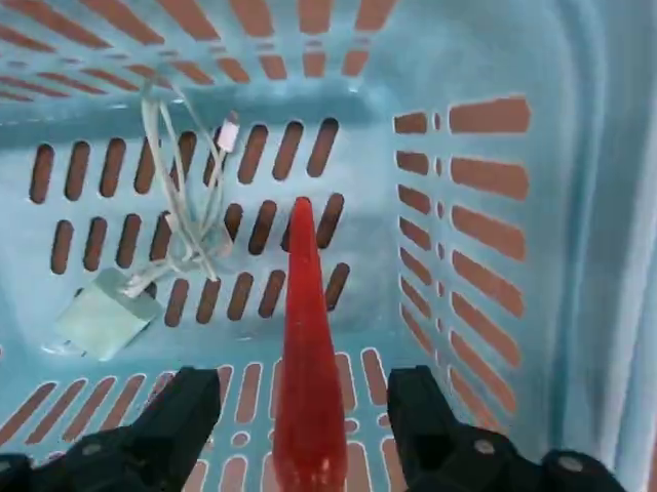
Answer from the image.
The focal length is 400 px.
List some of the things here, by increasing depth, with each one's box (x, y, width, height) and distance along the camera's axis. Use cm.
- blue plastic basket: [0, 0, 657, 492]; 14.1 cm
- white charging cable: [121, 86, 118, 211]; 25.8 cm

